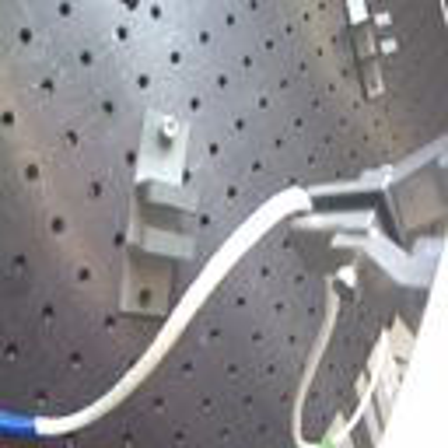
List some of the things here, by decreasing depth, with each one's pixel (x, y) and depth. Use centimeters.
1. silver metal bolt: [169, 131]; 20.0 cm
2. gray plastic bracket: [159, 194]; 17.7 cm

